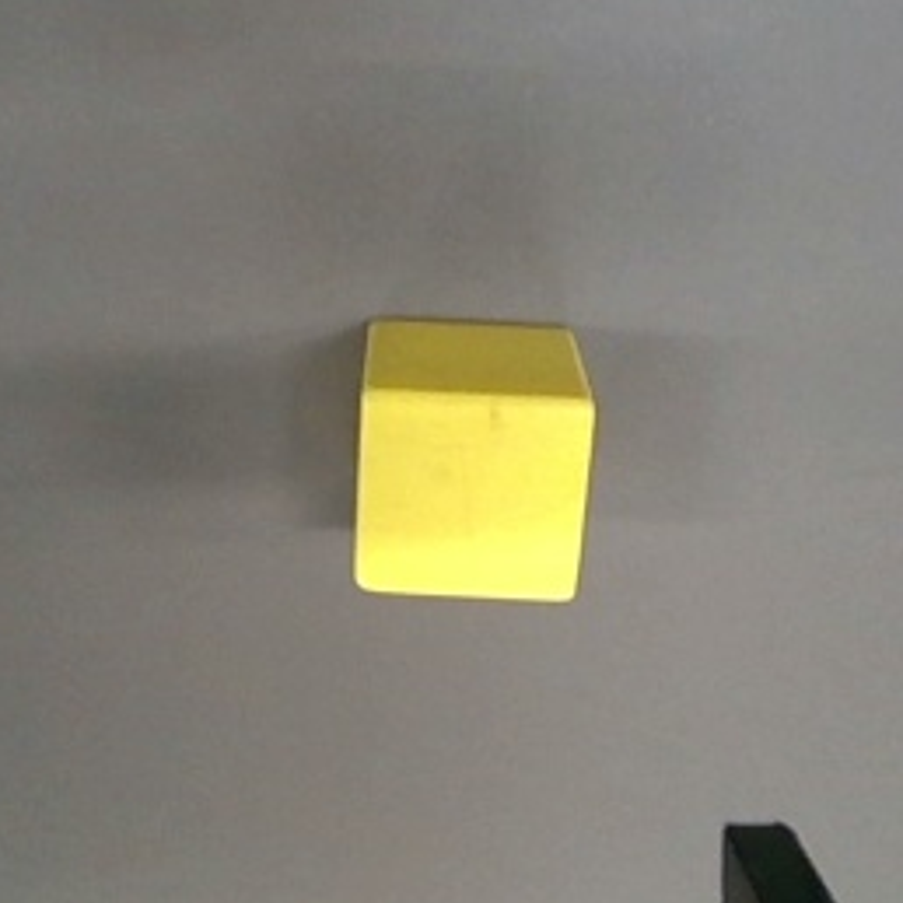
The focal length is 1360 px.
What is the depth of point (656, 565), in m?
0.34
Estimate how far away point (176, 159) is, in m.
0.31
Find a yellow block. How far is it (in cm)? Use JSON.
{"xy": [470, 407], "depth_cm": 27.8}
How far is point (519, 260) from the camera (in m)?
0.32
